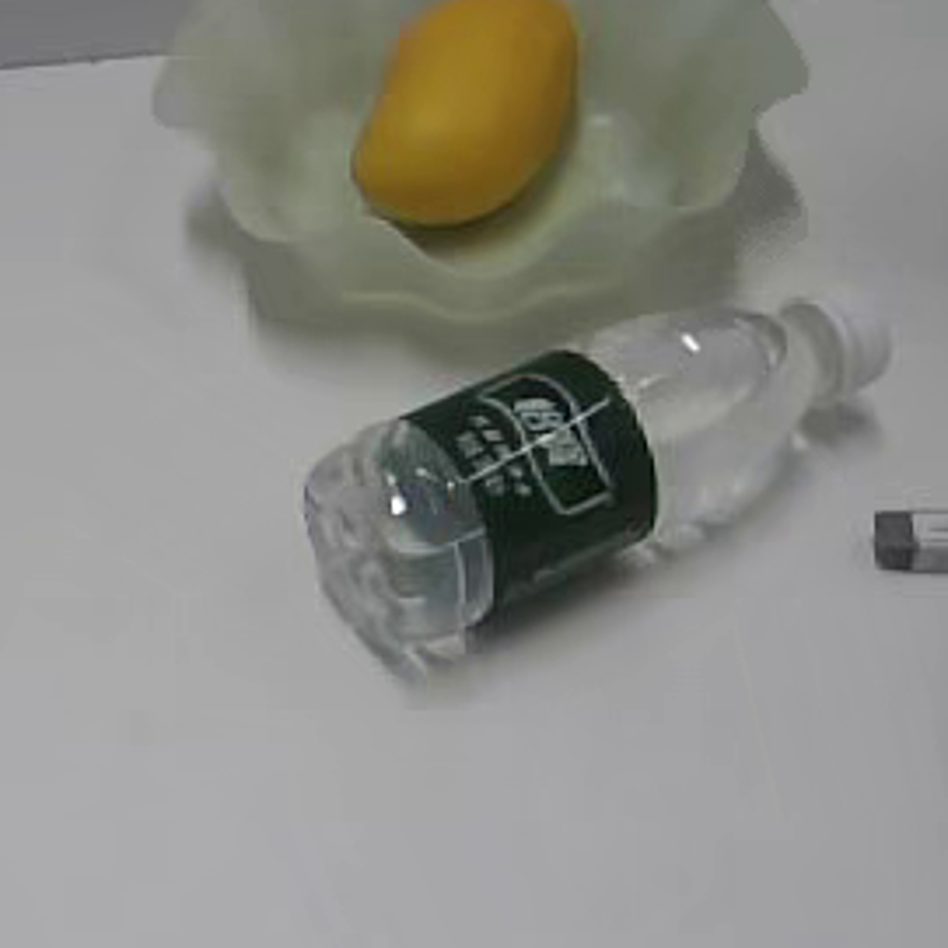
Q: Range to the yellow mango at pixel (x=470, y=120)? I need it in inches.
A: 21.9 inches.
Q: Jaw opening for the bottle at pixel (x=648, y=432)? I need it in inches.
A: 2.1 inches.
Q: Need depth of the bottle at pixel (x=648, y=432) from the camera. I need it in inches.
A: 17.7 inches.
